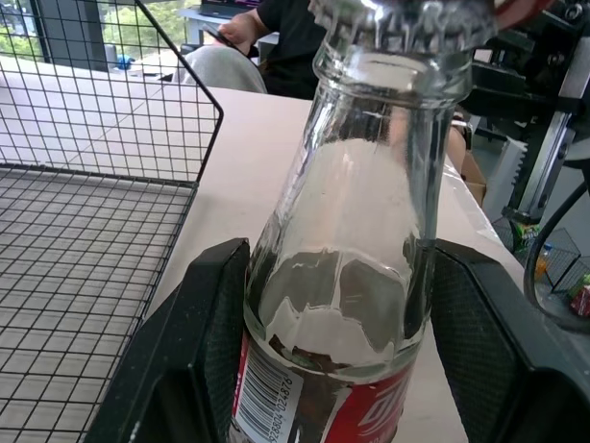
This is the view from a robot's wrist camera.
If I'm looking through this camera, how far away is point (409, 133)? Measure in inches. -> Roughly 2.9 in.
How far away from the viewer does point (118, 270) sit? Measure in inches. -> About 9.4 in.
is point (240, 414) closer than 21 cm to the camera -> yes
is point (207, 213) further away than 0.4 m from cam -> no
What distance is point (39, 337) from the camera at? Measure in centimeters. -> 19.1 cm.
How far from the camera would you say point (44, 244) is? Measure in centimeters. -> Approximately 24.9 cm.
